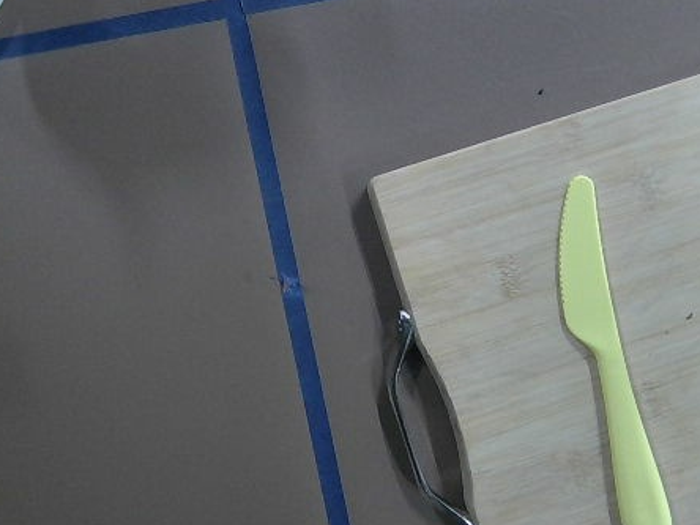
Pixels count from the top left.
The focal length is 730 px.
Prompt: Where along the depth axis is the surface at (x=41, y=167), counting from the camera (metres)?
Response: 0.349 m.

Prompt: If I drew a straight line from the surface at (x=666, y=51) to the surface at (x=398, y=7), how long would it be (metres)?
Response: Best guess: 0.133 m.

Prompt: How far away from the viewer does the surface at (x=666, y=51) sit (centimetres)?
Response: Somewhere near 36.4 cm.

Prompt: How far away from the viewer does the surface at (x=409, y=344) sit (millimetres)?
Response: That's 343 mm.

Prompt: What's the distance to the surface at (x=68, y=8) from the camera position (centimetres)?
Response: I'd say 35.5 cm.

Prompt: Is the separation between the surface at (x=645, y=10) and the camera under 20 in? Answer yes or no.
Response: yes

